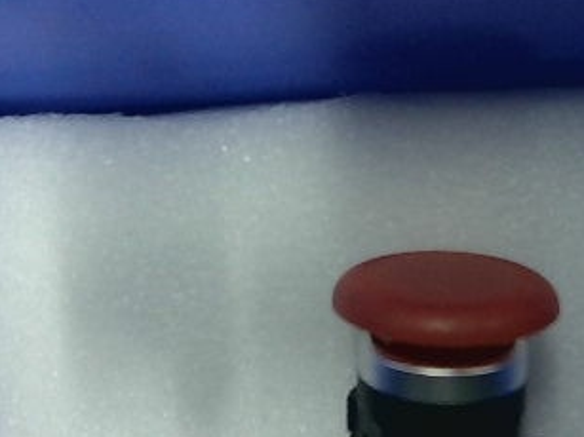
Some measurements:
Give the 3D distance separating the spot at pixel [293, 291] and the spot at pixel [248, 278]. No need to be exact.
1 cm

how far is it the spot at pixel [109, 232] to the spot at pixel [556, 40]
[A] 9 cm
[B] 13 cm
A

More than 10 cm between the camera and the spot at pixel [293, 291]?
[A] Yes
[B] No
A

